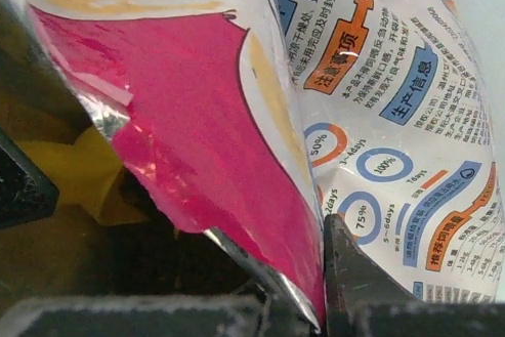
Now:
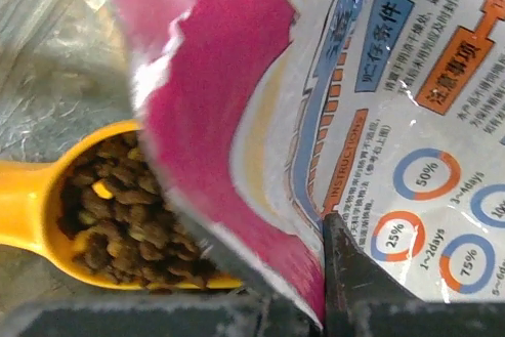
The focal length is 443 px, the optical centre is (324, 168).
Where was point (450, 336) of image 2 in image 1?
on the gripper
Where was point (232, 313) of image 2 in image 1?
on the gripper
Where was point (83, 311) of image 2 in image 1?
on the gripper
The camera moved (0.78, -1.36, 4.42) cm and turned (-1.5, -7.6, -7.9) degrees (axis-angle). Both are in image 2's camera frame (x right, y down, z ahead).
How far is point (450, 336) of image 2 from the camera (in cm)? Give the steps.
Match in image 1: it moves with the camera, so can't triangulate
Depth: about 3.2 cm
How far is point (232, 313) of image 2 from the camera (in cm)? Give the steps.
Match in image 1: it moves with the camera, so can't triangulate
Depth: about 3.4 cm
